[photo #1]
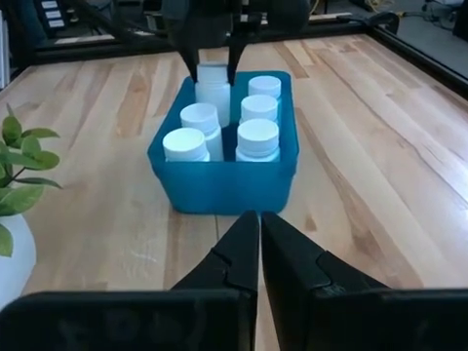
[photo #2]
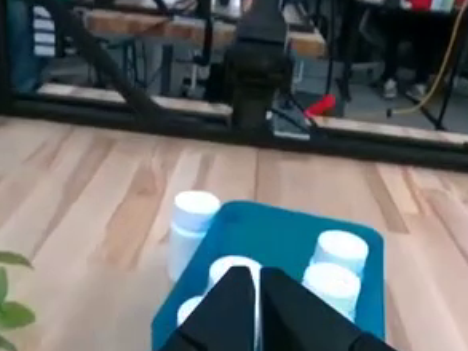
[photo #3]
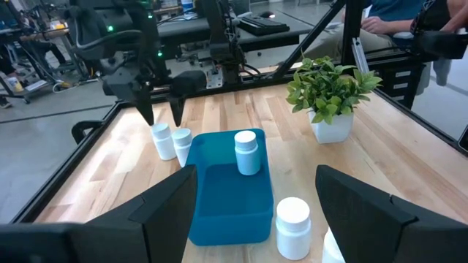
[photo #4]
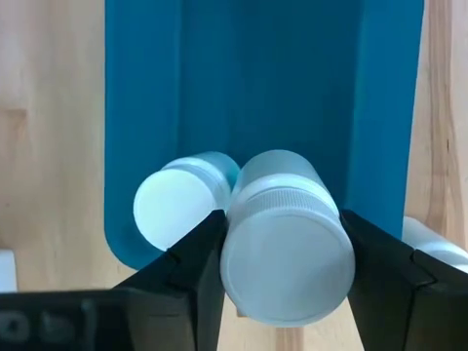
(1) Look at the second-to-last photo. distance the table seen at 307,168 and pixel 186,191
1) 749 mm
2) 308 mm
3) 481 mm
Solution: 2) 308 mm
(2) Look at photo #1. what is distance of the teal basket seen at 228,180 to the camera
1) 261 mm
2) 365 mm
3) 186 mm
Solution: 1) 261 mm
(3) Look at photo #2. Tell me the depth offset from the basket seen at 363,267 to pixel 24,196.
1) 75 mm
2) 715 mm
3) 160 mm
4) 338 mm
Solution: 3) 160 mm
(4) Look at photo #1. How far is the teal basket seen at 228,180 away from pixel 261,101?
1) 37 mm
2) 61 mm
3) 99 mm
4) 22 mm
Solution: 3) 99 mm
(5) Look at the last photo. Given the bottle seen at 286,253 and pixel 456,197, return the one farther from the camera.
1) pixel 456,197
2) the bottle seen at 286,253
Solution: 1) pixel 456,197
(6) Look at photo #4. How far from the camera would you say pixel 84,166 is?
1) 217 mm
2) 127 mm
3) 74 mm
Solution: 1) 217 mm
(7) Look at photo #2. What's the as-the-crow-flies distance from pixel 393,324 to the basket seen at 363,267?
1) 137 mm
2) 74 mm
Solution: 2) 74 mm
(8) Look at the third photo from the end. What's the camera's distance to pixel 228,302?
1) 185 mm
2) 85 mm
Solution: 2) 85 mm
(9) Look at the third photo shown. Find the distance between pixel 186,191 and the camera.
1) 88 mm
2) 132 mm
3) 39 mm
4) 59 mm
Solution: 1) 88 mm
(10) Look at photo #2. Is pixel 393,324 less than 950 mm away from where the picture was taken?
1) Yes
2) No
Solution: 1) Yes
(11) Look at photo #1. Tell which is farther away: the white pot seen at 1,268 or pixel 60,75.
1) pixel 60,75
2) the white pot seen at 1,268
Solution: 1) pixel 60,75
